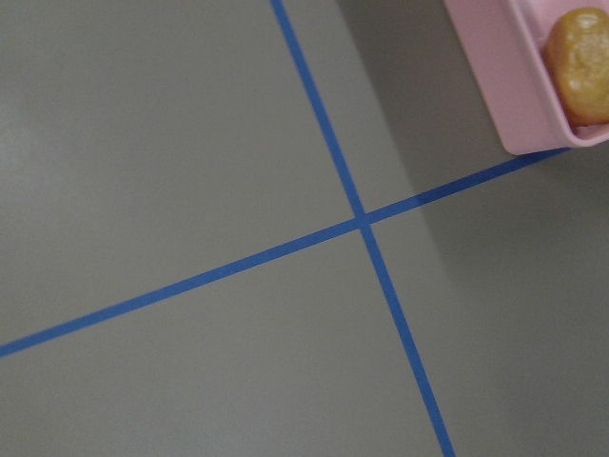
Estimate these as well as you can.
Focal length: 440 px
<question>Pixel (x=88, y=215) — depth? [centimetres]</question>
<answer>37.9 centimetres.</answer>
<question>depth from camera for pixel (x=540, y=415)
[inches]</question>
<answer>15.1 inches.</answer>
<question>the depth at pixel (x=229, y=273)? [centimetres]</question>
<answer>38.1 centimetres.</answer>
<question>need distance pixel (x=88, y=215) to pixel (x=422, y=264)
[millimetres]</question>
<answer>290 millimetres.</answer>
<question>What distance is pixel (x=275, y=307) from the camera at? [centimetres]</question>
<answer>38.1 centimetres.</answer>
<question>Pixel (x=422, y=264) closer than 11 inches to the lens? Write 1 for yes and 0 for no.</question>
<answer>0</answer>
